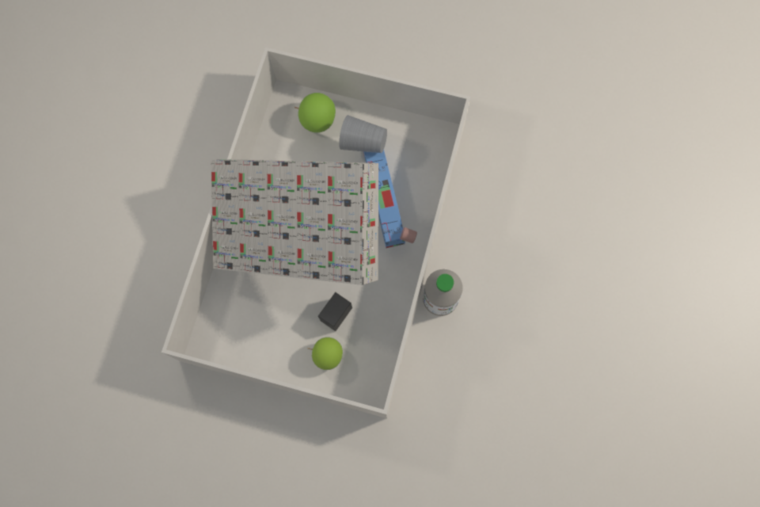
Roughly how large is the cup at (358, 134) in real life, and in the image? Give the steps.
True size ≈ 8.5 cm
Edge pixels: (340, 131), (385, 140)
Size in pixels = √((385 − 340)² + (140 − 131)²) = 46 px
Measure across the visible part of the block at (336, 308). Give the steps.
True size ≈ 5.7 cm
Edge pixels: (326, 324), (344, 298)
Size in pixels = √((344 − 326)² + (324 − 298)²) = 32 px
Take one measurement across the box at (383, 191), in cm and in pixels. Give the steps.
True size ≈ 18.5 cm
Edge pixels: (374, 153), (396, 245)
Size in pixels = √((396 − 374)² + (245 − 153)²) = 95 px
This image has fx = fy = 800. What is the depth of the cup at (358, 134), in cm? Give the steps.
Distance = focal length × true size / size in pixels = 800 × 8.5 / 46 = 147.8 cm
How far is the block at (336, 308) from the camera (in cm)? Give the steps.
Distance = focal length × true size / size in pixels = 800 × 5.7 / 32 = 142.5 cm
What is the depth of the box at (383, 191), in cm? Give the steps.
Distance = focal length × true size / size in pixels = 800 × 18.5 / 95 = 155.8 cm
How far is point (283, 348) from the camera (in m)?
1.49
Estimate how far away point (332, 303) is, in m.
1.46
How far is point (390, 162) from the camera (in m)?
1.58
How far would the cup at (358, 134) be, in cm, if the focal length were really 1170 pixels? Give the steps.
Distance = focal length × true size / size in pixels = 1170 × 8.5 / 46 = 216.2 cm
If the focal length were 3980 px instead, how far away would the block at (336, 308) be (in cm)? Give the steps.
Distance = focal length × true size / size in pixels = 3980 × 5.7 / 32 = 708.9 cm
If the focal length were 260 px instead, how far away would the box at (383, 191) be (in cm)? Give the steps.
Distance = focal length × true size / size in pixels = 260 × 18.5 / 95 = 50.6 cm
